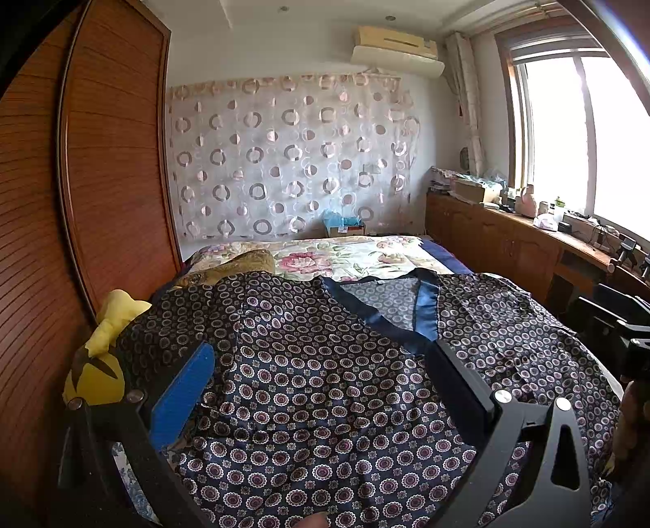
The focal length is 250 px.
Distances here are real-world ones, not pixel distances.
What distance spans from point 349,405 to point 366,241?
1.286 meters

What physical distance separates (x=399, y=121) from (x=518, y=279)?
1.570 metres

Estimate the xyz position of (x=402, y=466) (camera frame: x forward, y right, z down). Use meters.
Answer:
(0.152, 0.066, 0.166)

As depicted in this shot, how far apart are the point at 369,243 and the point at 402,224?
0.915 m

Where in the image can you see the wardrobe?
[80, 183]

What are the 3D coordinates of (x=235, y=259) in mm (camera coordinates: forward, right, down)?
(439, -162, -9)

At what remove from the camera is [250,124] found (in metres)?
1.731

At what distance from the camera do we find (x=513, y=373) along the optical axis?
0.227 m

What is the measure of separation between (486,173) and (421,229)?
83.3cm

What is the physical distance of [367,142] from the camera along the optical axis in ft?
6.315

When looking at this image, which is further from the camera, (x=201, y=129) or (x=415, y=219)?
(x=415, y=219)

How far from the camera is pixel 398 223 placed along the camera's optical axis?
7.259ft

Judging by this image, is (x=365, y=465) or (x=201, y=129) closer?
(x=365, y=465)

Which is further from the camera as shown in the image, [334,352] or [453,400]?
[334,352]

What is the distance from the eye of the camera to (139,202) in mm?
813

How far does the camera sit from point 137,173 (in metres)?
0.783

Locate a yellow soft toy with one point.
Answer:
(96,366)

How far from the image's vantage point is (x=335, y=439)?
7.16 inches

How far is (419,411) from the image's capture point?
0.669ft
